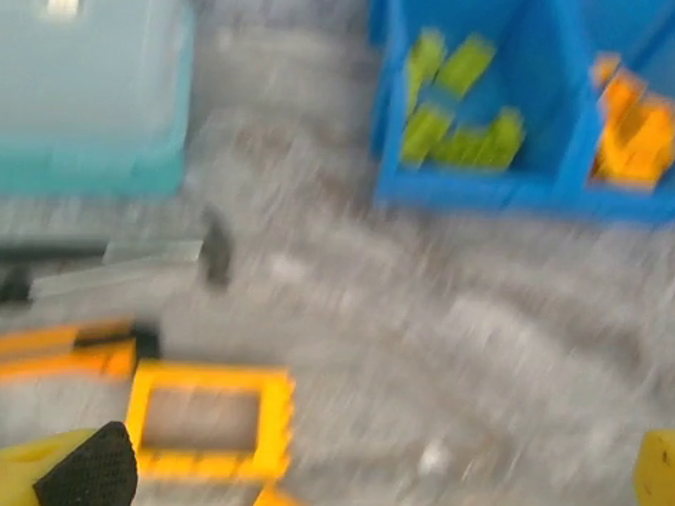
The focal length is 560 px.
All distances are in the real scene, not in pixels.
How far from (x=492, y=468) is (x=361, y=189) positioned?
0.806 ft

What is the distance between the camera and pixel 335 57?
55.3cm

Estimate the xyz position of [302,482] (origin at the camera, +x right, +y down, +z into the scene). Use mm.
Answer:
(-23, 153, 377)

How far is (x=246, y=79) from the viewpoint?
1.725 feet

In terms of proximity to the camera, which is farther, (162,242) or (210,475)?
(162,242)

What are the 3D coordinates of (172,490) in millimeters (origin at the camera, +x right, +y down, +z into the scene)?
(-105, 153, 365)

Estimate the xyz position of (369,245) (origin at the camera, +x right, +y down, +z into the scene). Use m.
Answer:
(0.027, -0.007, 0.464)

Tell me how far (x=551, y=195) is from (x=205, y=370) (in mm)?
296

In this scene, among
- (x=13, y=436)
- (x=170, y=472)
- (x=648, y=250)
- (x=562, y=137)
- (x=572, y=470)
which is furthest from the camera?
(x=648, y=250)

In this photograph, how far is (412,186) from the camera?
0.429 metres

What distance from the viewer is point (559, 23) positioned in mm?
454

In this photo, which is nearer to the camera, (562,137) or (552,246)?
(562,137)

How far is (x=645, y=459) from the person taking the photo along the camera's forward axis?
8.8cm

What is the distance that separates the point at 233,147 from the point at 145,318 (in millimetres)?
165

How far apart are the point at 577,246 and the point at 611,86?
16.9 cm

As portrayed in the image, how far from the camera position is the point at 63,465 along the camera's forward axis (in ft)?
0.258

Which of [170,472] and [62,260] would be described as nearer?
[170,472]

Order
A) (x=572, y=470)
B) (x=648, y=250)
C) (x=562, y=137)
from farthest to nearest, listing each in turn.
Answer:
(x=648, y=250)
(x=562, y=137)
(x=572, y=470)

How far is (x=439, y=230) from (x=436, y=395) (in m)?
0.141

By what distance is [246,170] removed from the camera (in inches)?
18.92

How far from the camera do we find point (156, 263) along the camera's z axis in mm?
433

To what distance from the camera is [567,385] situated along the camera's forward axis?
0.430 meters

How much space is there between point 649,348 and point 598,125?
0.193 m
